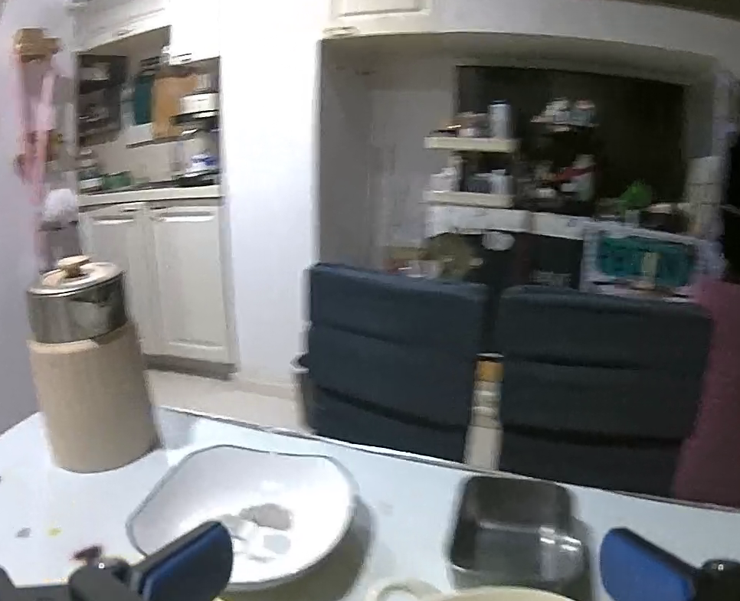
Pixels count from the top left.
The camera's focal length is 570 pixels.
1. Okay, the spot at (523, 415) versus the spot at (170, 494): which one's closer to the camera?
spot at (170, 494)
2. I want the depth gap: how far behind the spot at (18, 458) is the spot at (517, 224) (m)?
1.398
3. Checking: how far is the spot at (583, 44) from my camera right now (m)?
1.747
